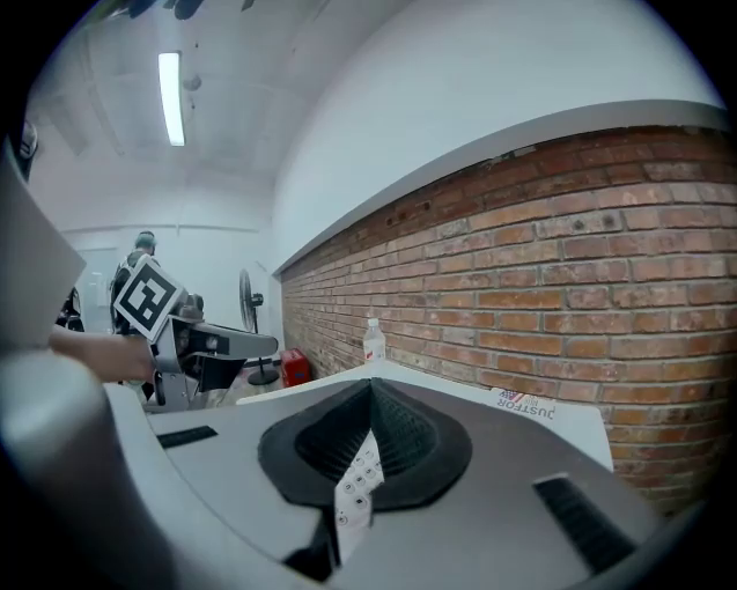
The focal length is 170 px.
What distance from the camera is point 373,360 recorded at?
51.7 centimetres

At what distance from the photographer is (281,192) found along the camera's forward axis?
199.8cm

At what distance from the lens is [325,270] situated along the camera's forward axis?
1263 mm

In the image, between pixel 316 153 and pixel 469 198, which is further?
pixel 316 153

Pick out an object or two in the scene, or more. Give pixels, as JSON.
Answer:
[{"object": "keypad", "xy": [355, 486]}]

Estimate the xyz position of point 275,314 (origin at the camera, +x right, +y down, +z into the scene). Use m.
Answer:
(-1.454, 0.301, 2.562)

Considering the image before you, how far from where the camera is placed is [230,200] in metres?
2.163

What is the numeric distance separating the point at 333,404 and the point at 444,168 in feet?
2.052

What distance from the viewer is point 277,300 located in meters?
2.570

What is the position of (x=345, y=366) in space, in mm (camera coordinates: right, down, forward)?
(-150, 461, 1082)

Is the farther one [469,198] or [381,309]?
[381,309]

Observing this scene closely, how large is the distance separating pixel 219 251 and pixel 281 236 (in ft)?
4.162

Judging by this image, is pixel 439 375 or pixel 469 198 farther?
pixel 439 375

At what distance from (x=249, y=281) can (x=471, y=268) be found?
8.800ft

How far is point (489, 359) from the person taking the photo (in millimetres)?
439

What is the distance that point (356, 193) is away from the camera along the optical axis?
694mm

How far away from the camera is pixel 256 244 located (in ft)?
8.016

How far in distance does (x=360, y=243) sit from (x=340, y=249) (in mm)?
212
